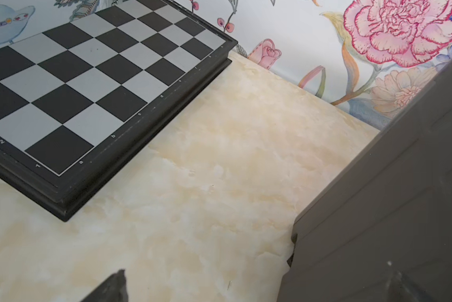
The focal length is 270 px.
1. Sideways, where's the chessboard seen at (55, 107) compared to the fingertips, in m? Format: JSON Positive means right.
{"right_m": -0.187}
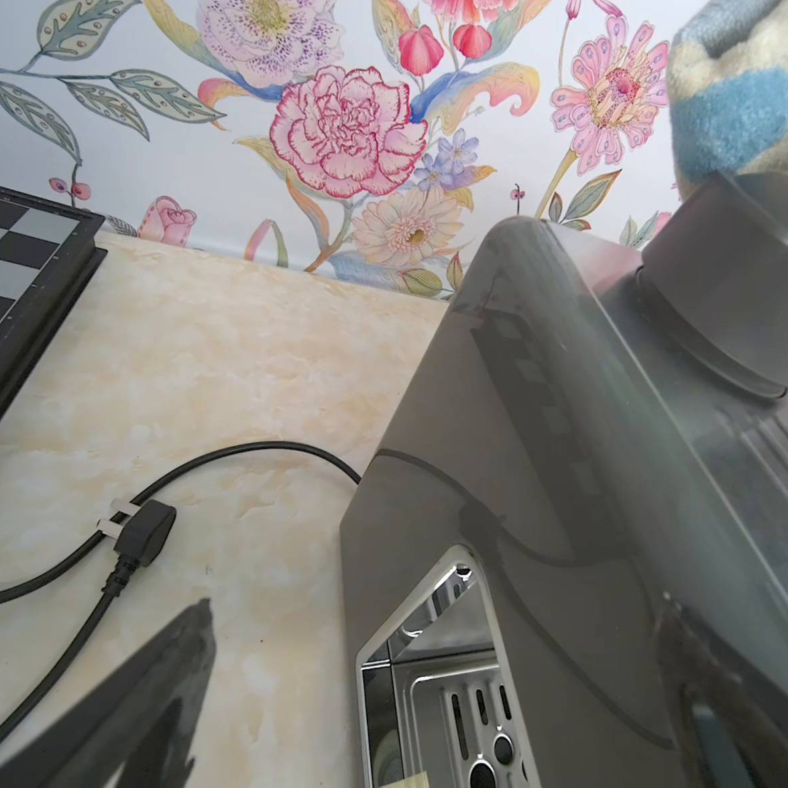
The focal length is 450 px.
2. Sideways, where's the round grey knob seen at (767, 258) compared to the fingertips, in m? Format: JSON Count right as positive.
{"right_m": 0.096}
